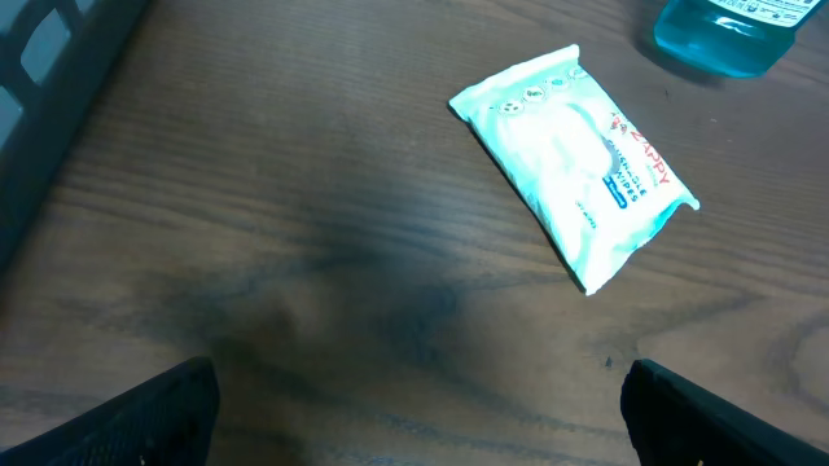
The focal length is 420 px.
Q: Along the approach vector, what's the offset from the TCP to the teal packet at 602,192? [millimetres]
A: 121 millimetres.
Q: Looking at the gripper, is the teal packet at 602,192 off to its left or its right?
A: Right.
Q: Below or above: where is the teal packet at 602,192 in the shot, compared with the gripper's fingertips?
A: Above.
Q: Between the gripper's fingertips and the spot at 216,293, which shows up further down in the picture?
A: The gripper's fingertips.
